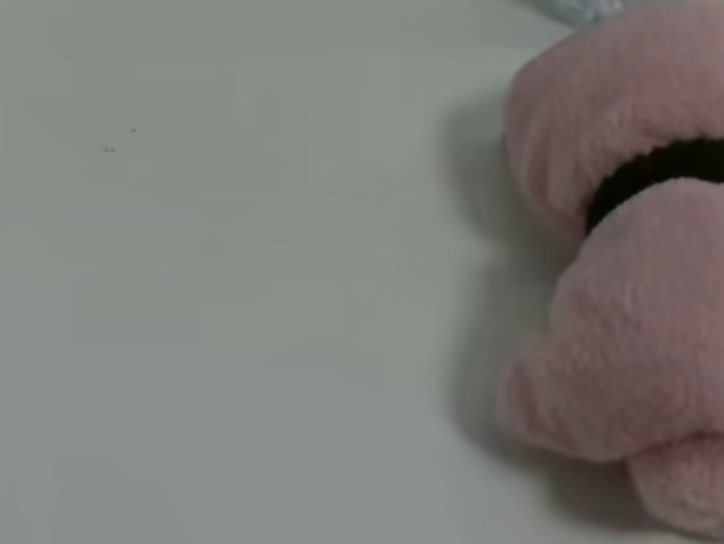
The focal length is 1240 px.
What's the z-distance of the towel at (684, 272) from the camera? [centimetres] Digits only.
34.5
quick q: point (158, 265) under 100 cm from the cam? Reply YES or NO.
YES
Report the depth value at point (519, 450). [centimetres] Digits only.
41.0
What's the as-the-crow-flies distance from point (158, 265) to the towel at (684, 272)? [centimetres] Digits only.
19.5
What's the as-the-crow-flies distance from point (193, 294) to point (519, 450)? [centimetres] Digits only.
12.7
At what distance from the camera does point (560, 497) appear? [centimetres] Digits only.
40.1
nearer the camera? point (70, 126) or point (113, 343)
point (113, 343)
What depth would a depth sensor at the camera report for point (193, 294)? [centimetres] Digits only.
44.5
